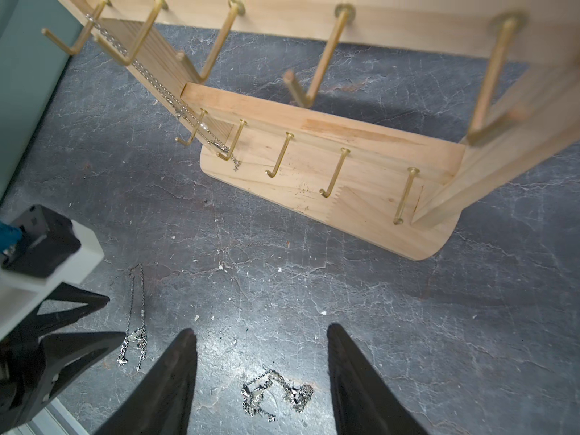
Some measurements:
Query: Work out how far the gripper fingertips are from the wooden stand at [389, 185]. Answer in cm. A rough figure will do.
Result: 18 cm, roughly.
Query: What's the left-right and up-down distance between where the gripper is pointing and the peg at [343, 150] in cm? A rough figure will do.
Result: Go 5 cm to the right and 5 cm up.
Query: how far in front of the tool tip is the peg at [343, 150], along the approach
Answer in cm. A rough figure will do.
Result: 10 cm ahead.
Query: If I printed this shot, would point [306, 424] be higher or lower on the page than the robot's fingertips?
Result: Point [306, 424] is lower in the shot.
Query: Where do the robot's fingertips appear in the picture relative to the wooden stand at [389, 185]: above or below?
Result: The robot's fingertips appear below the wooden stand at [389, 185] in the picture.
